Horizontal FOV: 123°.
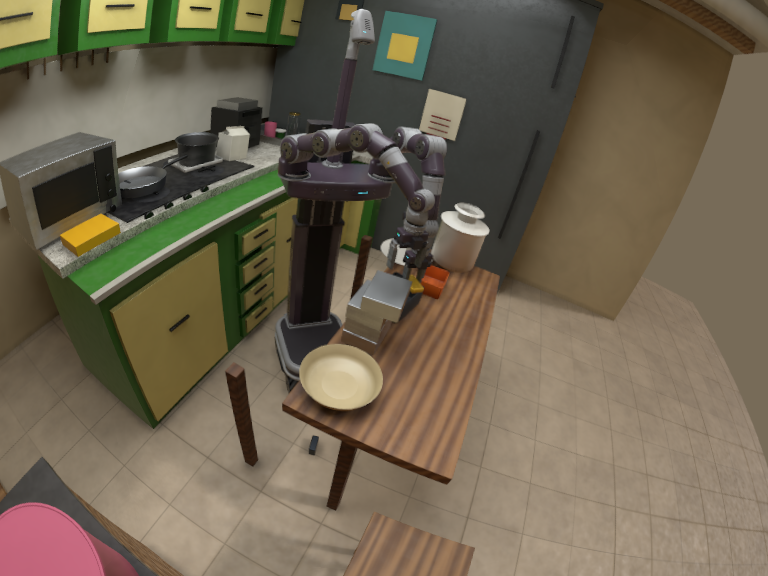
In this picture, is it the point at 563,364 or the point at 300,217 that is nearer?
the point at 300,217

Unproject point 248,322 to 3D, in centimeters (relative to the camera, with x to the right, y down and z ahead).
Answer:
(-82.6, 21.0, 207.8)

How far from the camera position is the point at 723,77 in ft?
5.613

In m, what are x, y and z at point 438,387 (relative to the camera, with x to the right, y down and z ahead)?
(0.187, 0.341, 1.191)

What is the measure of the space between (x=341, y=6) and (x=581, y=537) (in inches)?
158.83

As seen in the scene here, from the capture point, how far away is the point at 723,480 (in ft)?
5.577

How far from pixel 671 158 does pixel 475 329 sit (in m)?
2.655

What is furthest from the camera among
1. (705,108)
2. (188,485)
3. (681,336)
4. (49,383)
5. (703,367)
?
(681,336)

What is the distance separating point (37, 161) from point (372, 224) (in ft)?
8.508

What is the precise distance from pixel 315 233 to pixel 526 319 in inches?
82.88

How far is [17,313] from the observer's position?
1.480 meters

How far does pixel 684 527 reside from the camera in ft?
4.626

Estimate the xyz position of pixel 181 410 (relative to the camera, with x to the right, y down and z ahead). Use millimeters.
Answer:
(-1089, 659, 1643)

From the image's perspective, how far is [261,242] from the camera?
1.900 metres

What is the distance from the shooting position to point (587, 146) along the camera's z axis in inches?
102.58

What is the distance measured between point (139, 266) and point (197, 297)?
1.411ft

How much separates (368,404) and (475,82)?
239.3 centimetres

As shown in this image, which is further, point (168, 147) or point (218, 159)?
point (168, 147)

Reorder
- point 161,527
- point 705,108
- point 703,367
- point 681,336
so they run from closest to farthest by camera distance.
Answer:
point 161,527 < point 705,108 < point 703,367 < point 681,336

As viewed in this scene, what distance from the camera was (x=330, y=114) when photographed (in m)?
2.861

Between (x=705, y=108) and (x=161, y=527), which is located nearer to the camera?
(x=161, y=527)

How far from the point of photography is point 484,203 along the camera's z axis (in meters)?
2.795

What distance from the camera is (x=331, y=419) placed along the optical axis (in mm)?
1008
